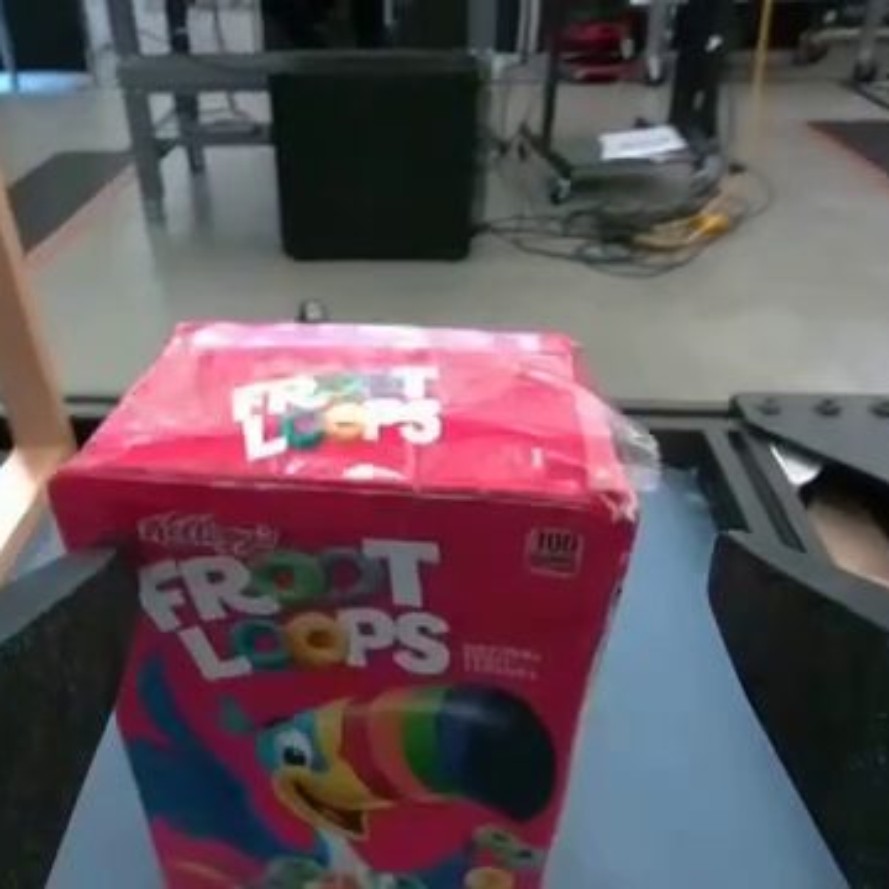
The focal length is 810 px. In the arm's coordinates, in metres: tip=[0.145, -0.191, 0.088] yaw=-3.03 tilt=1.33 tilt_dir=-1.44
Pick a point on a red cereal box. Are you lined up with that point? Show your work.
Red cereal box: pixel (369, 593)
Spot straight below the gripper: (445, 574)
Gap right in the picture ~ -0.010 m
Gap up in the picture ~ -0.005 m
Picture right, in the arm's axes = (cos(yaw), sin(yaw)) = (cos(-3.03), sin(-3.03)) = (-0.994, -0.111)
Picture up, in the arm's axes = (-sin(yaw), cos(yaw)) = (0.111, -0.994)
Move = gap right * picture right + gap up * picture up = -0.010 * (-0.994, -0.111) + (-0.005) * (0.111, -0.994) = (0.009, 0.006) m
Goal = tip + move = (0.145, -0.191) + (0.009, 0.006) = (0.154, -0.185) m
Length of the move = sqrt(0.009**2 + 0.006**2) = 0.011 m
Lined up (within 0.02 m)? 0.011 < 0.02, so yes
